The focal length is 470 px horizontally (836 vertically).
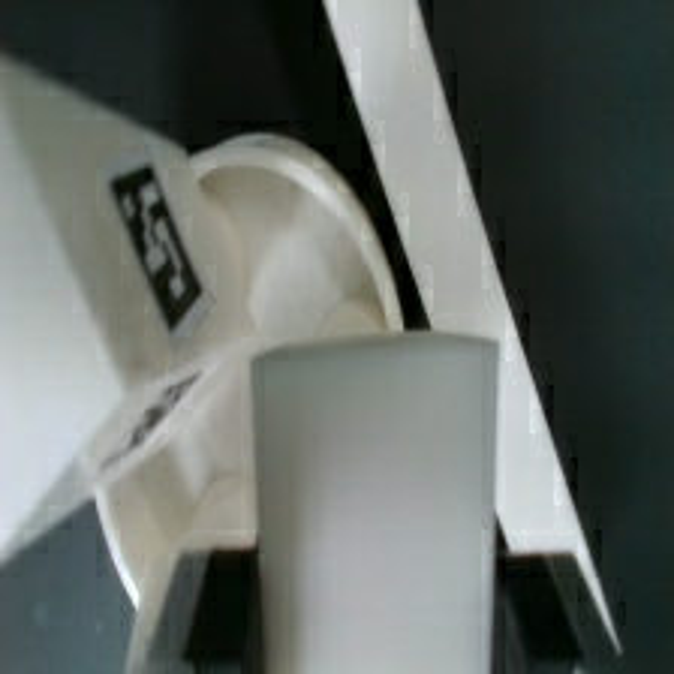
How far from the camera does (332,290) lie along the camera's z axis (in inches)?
6.10

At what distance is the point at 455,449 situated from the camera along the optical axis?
0.08 meters

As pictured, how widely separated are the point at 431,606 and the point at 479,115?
108 mm

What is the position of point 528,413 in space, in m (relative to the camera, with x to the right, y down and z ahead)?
(0.055, 0.014, 0.141)

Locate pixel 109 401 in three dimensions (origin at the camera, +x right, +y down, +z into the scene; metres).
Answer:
(-0.039, 0.007, 0.080)

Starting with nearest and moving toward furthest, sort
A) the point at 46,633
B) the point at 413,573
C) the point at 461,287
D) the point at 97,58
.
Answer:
the point at 413,573, the point at 461,287, the point at 97,58, the point at 46,633

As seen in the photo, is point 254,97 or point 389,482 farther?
point 254,97

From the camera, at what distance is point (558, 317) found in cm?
16.7

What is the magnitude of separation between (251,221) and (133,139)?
1.76 inches

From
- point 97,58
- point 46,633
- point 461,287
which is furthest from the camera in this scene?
point 46,633

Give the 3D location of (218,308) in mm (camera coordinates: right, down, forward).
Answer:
(-34, -4, 130)

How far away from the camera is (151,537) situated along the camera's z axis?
159 millimetres

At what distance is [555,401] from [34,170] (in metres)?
0.16

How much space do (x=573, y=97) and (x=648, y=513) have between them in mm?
93

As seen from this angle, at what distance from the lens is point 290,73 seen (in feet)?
0.51

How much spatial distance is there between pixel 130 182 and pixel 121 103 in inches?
2.46

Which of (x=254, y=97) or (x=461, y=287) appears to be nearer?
(x=461, y=287)

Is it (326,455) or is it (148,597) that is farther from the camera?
(148,597)

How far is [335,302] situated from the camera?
15.6cm

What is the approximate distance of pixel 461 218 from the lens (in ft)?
0.43

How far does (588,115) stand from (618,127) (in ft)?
0.03

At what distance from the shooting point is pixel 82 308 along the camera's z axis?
0.08m

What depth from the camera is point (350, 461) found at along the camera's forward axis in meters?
0.08
